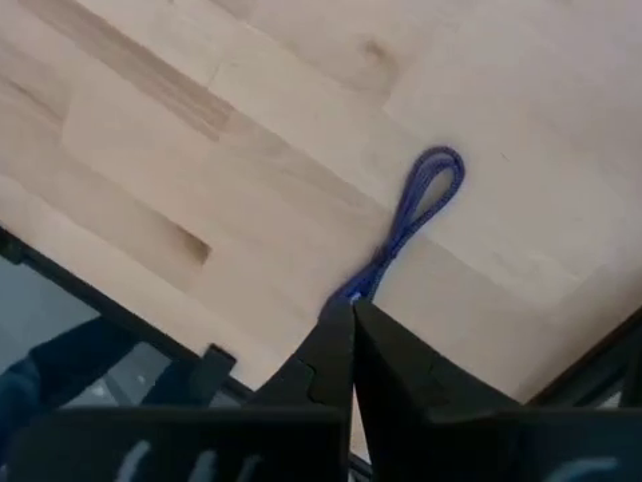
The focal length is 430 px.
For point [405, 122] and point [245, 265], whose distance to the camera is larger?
That would be point [245, 265].
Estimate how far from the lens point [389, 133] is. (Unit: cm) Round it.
That's 26 cm.
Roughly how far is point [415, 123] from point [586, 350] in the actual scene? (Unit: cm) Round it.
The distance is about 19 cm.
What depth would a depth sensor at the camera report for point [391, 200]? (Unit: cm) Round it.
27 cm or so.
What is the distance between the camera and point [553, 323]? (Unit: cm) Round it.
Point [553, 323] sits about 29 cm away.
